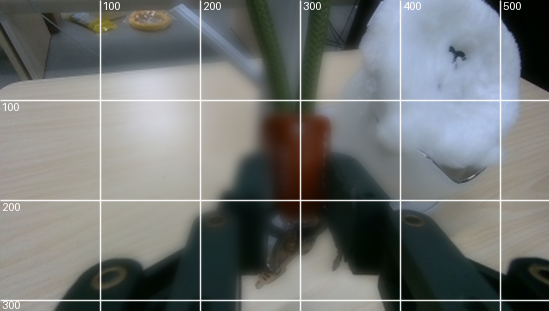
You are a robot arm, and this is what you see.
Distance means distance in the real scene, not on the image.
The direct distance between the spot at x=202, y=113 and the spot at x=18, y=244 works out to 20cm.
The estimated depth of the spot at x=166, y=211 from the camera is 24cm.
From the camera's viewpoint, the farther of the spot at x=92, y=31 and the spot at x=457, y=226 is the spot at x=92, y=31.
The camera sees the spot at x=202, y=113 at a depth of 34cm.
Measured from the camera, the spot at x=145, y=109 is 33cm away.
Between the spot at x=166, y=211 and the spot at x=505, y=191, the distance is 35cm.
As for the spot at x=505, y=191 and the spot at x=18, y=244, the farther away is the spot at x=505, y=191.
